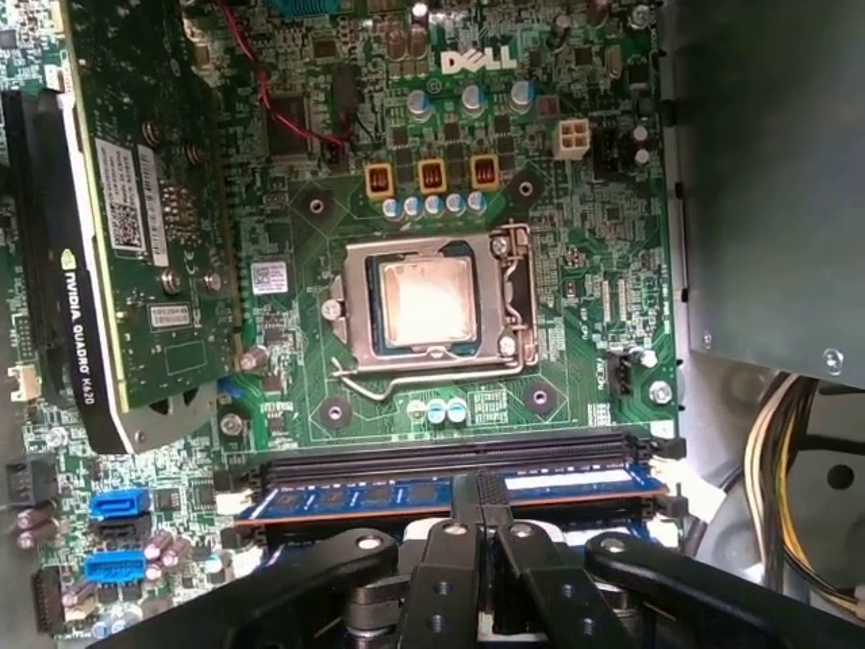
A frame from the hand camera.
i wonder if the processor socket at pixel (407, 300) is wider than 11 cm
no
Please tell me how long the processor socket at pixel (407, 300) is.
I make the processor socket at pixel (407, 300) about 7.3 cm.
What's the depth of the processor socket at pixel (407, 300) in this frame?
Roughly 18.9 cm from the viewpoint.
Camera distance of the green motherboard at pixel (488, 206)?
Looks like 19.0 cm.
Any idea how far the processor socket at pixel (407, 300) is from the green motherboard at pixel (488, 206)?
Around 4.4 cm, point to point.
